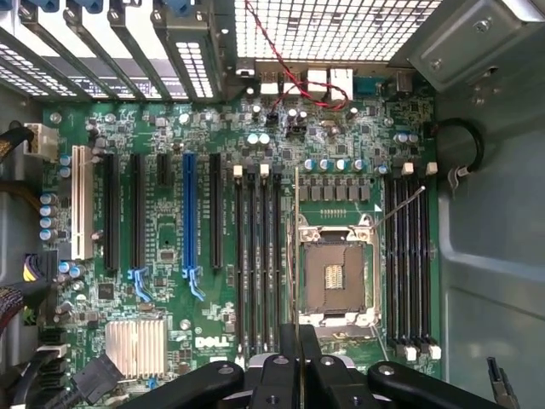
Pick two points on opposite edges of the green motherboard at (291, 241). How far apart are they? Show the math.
True size ≈ 31.1 cm
Edges: (57, 251), (437, 236)
Size in the image = √((437 - 57)² + (251 - 236)²) = 380 px
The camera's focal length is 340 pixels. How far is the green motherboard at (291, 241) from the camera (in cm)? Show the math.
Distance from the camera = focal length · true size / size in the image = 340 · 31.1 / 380 = 27.8 cm
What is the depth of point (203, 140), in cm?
27.4
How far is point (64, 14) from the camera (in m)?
0.160
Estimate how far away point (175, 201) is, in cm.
27.1
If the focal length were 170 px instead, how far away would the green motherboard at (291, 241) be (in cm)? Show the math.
Distance from the camera = focal length · true size / size in the image = 170 · 31.1 / 380 = 13.9 cm
